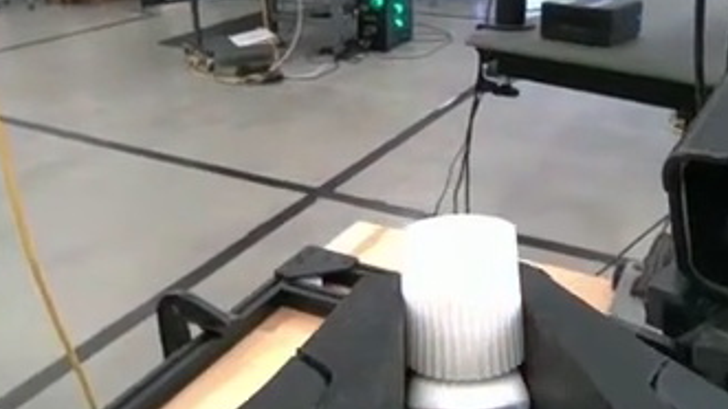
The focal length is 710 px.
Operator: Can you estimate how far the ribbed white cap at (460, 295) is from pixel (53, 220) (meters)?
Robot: 2.9 m
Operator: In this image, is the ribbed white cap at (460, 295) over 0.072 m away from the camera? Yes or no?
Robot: yes
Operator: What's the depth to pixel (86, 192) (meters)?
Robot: 3.0 m
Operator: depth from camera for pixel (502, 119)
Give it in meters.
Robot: 3.7 m
